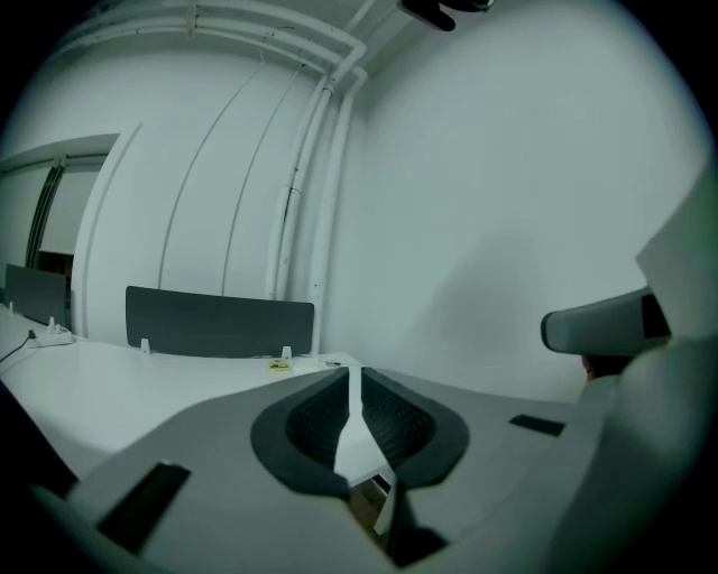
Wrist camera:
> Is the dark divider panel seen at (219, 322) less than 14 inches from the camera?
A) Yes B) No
B
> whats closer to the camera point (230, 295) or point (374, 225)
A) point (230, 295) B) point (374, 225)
A
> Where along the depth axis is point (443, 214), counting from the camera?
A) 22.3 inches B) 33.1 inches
A
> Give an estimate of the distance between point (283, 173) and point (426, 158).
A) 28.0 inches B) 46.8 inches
A
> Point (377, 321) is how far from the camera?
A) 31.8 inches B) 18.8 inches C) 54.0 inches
A
